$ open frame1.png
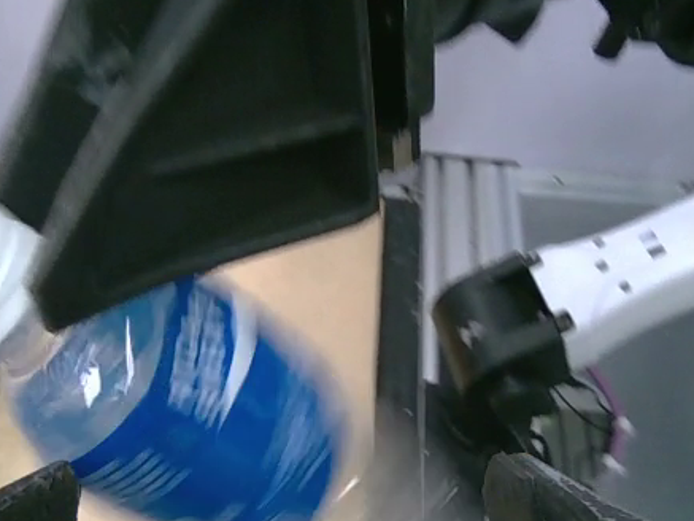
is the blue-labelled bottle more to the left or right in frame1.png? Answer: left
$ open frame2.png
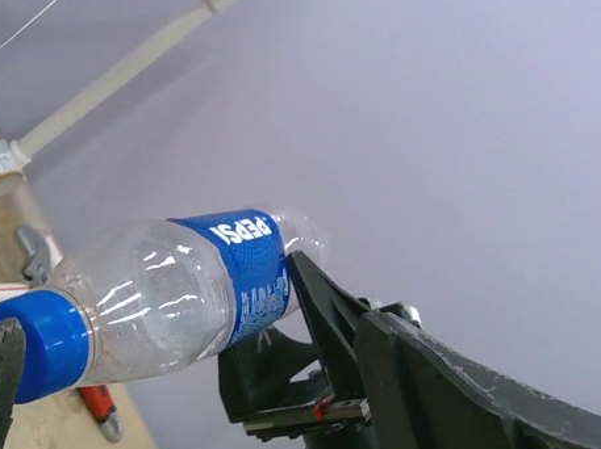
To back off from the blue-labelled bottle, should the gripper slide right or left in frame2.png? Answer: right
